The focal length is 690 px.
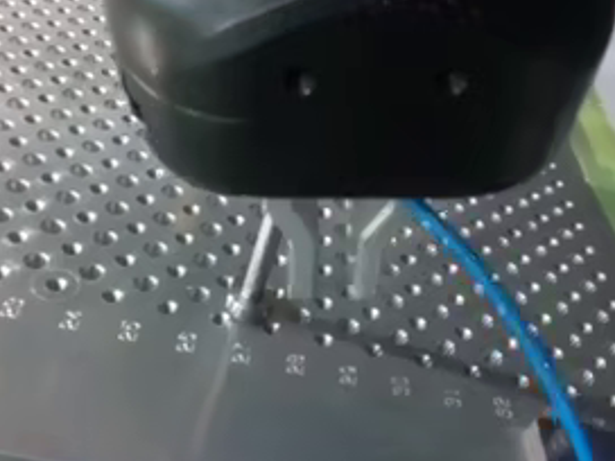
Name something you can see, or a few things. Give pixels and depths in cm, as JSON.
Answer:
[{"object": "thin upright metal post", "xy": [254, 270], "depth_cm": 24.6}]

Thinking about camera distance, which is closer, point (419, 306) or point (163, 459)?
point (163, 459)

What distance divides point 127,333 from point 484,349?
0.141 m

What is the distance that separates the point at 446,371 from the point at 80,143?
0.620 ft

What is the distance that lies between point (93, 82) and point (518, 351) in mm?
245

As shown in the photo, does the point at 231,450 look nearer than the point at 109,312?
Yes

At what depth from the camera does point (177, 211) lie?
0.293m

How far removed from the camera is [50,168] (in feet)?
0.961

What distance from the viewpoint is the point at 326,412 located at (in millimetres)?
232

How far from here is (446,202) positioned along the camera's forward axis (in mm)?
356

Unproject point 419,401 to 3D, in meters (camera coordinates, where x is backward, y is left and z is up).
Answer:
(-0.248, -0.040, -0.062)

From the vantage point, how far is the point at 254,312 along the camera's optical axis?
0.259m

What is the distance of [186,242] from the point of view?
0.282m

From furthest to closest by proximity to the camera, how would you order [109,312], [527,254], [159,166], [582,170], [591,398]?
[582,170]
[527,254]
[159,166]
[591,398]
[109,312]

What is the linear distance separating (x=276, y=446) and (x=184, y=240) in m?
0.101

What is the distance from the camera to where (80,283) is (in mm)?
246

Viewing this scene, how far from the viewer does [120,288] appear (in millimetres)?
251

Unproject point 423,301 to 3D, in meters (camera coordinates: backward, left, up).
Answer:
(-0.292, -0.049, -0.030)
